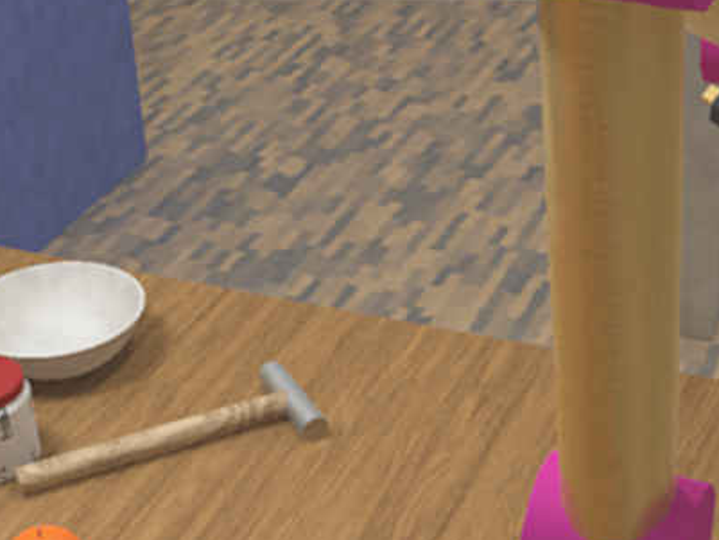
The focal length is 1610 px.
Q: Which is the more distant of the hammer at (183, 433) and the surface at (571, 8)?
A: The hammer at (183, 433).
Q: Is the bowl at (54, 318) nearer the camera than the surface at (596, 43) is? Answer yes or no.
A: No.
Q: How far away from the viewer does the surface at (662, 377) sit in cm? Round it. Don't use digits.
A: One hundred three centimetres.
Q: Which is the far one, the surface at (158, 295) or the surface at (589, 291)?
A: The surface at (158, 295).
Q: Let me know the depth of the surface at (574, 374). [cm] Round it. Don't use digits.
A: One hundred three centimetres.
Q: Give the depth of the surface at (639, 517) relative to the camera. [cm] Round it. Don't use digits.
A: One hundred ten centimetres.
